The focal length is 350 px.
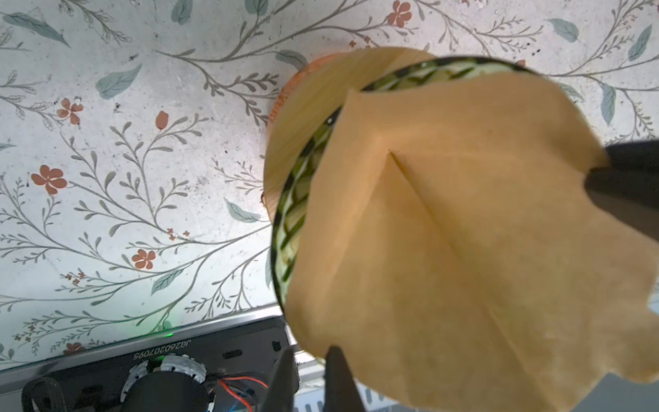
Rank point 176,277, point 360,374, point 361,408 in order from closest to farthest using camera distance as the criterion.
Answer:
point 361,408
point 360,374
point 176,277

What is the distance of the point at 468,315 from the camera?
121 millimetres

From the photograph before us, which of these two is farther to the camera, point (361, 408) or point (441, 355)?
point (441, 355)

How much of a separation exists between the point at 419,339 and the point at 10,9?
0.260m

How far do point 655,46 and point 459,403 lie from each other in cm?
28.9

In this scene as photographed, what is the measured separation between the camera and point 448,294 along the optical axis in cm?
12.4

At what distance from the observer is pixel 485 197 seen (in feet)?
0.400

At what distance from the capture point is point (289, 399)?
0.259 ft

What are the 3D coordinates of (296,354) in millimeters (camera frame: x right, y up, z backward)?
(-29, -115, -307)

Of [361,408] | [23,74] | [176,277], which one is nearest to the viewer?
[361,408]

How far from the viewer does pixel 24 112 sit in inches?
7.88

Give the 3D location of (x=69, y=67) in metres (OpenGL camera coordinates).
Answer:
(-0.156, 0.078, -0.195)

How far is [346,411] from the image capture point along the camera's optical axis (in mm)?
76

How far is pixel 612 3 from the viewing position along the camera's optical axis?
0.236 meters

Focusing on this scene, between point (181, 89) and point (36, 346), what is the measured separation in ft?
0.711

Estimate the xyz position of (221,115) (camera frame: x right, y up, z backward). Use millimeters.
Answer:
(-71, 56, -221)

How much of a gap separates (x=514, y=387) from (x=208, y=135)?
0.198 meters

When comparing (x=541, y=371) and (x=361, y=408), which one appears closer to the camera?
(x=361, y=408)

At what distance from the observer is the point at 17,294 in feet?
0.802

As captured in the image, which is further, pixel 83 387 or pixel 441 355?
pixel 83 387

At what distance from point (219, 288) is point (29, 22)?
199mm

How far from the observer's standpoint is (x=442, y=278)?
12.7cm

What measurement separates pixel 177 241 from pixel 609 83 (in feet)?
1.082
